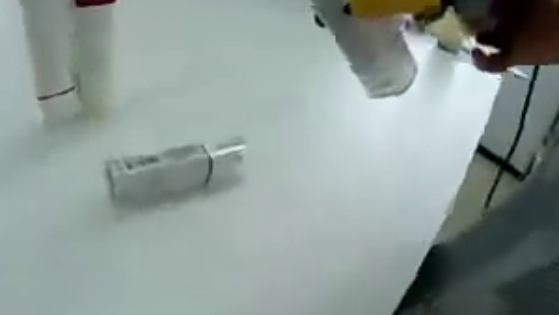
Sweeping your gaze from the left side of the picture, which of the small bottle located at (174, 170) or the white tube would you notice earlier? the white tube
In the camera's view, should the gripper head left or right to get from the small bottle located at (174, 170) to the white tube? left
